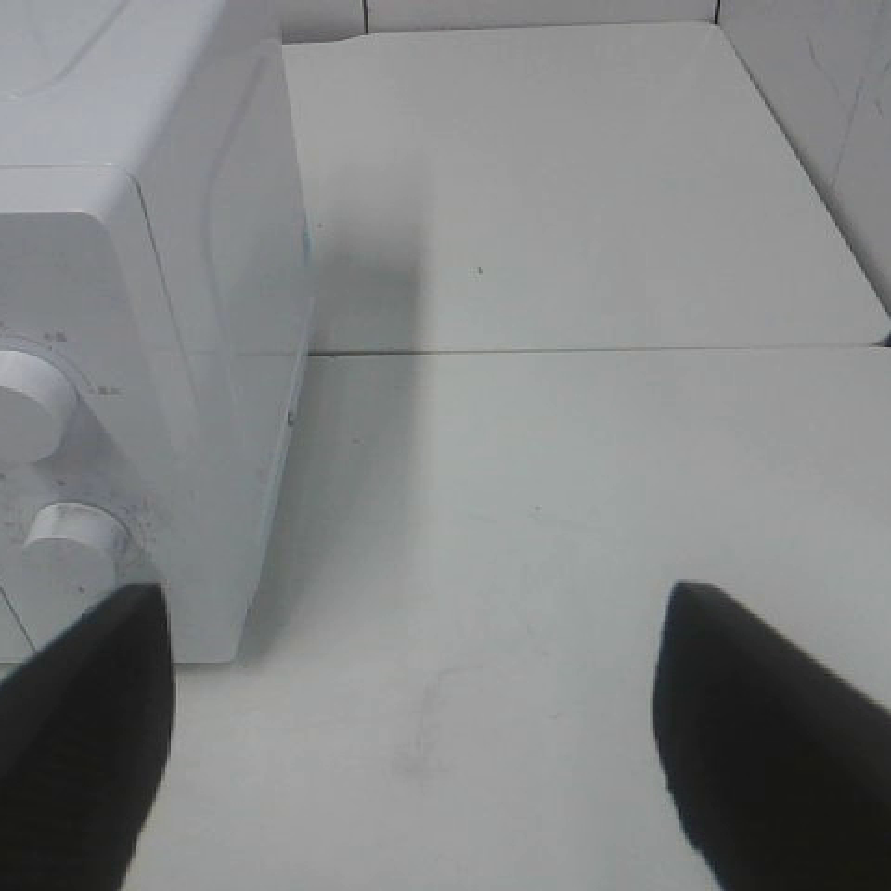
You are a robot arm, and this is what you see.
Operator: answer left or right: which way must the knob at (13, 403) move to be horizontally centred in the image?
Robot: Right
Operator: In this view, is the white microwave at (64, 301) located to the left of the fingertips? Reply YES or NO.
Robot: YES
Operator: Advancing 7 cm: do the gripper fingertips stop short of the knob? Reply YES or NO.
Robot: YES
